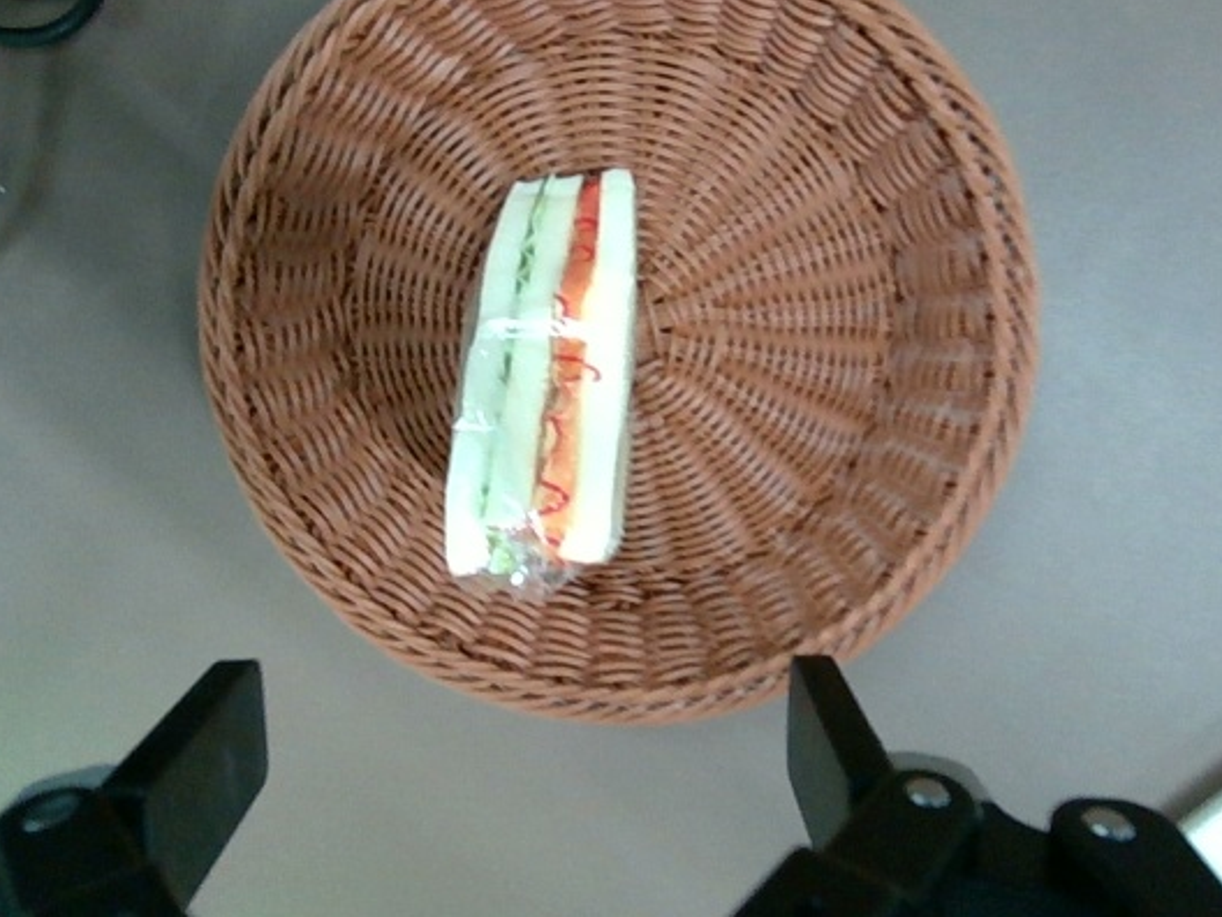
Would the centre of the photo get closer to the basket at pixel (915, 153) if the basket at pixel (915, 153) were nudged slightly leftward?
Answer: yes
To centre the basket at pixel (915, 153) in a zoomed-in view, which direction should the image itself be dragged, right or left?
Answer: left
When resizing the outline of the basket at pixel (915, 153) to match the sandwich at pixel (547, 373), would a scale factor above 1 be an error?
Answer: yes
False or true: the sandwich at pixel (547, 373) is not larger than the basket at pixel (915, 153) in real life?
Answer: true
